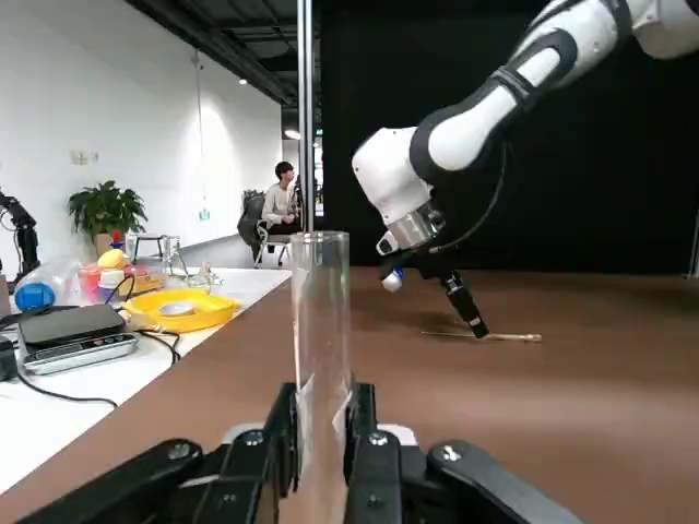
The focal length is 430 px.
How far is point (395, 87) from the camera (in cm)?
126.4
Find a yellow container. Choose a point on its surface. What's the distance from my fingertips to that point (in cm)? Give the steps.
Where the fingertips would meet: at (329, 405), depth ≈ 15.6 cm
Yellow container: at (212, 310), depth ≈ 80.4 cm
Ahead = object depth - fingertip depth = 80.4 - 15.6 = 64.8 cm
Right of the fingertips ≈ -25.6 cm
Down from the fingertips ≈ 3.0 cm
Straight-line distance = √(ahead² + right² + down²) = √(64.8² + (-25.6)² + 3.0²) = 69.7 cm
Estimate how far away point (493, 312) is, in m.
0.86
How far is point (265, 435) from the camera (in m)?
0.11
